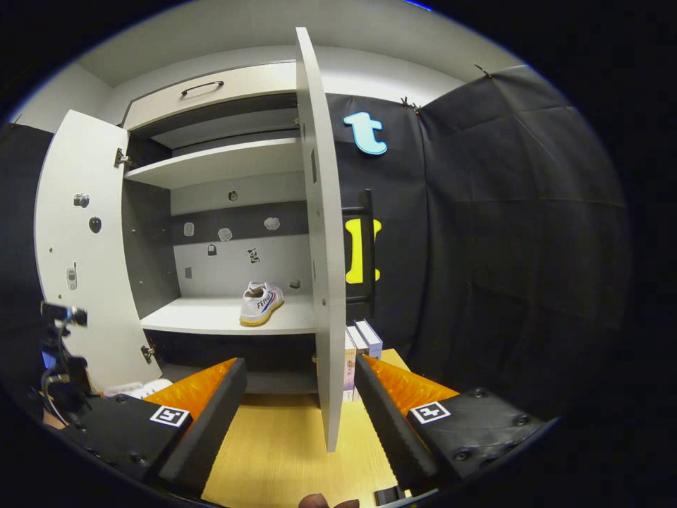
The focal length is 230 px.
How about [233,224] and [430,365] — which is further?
[430,365]

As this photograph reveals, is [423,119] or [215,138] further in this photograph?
[423,119]

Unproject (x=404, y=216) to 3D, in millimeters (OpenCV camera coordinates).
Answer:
(326, -206, 1057)

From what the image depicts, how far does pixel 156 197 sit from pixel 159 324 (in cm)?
44.9

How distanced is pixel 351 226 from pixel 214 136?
27.28 inches

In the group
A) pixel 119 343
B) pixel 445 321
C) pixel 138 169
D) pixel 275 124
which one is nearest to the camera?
pixel 119 343

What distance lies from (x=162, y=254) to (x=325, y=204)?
0.667 m

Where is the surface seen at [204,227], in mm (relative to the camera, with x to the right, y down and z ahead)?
(-445, -105, 657)

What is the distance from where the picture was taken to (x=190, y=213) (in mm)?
640

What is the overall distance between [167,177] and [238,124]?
10.69 inches

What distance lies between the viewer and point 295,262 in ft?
2.367

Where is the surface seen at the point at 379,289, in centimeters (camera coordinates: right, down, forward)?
(20.5, 19.4, 107.8)

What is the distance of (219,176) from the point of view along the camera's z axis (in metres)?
0.599

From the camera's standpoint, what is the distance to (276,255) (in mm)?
710

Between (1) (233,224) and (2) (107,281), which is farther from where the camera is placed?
(1) (233,224)

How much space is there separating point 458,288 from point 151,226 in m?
1.215

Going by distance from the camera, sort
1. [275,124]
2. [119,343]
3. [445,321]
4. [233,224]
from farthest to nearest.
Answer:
[445,321], [233,224], [275,124], [119,343]

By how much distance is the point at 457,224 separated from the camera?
0.918m

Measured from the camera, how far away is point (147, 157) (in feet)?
1.381

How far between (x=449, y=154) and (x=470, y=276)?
2.055 feet

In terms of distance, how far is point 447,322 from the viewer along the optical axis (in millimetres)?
975

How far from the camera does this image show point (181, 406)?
61mm

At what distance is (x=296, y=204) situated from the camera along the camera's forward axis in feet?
2.304
